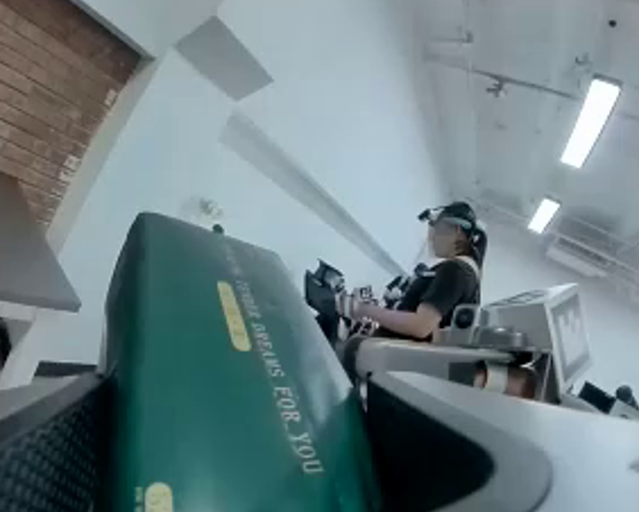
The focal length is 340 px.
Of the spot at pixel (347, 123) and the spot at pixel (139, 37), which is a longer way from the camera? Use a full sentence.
Of the two, the spot at pixel (347, 123) and the spot at pixel (139, 37), the farther is the spot at pixel (347, 123).

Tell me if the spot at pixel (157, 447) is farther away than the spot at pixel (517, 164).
no

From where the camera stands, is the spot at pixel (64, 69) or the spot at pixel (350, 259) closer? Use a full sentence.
In the comparison between the spot at pixel (64, 69) and the spot at pixel (350, 259), the closer to the camera is the spot at pixel (64, 69).

